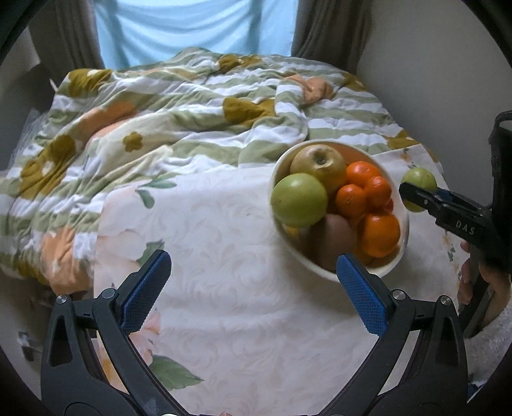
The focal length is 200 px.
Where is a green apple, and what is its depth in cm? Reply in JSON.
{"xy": [299, 200], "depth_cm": 17.1}
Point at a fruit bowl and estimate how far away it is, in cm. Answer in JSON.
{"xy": [379, 266], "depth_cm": 18.7}
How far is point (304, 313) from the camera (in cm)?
18.2
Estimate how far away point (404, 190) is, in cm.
17.1
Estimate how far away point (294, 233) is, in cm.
20.7
